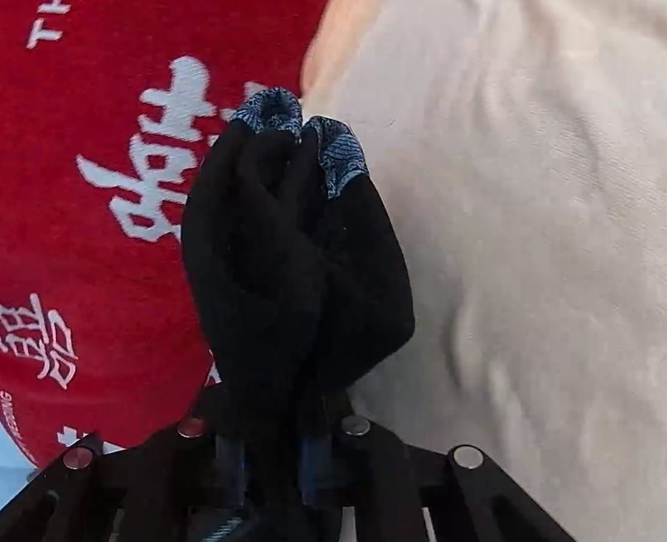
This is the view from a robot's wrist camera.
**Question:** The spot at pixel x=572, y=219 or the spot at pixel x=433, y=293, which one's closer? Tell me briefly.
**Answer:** The spot at pixel x=572, y=219, by the look of it.

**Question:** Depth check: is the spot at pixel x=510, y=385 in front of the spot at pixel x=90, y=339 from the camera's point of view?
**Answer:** yep

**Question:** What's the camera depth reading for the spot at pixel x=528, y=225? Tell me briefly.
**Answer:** Estimated at 143 millimeters.

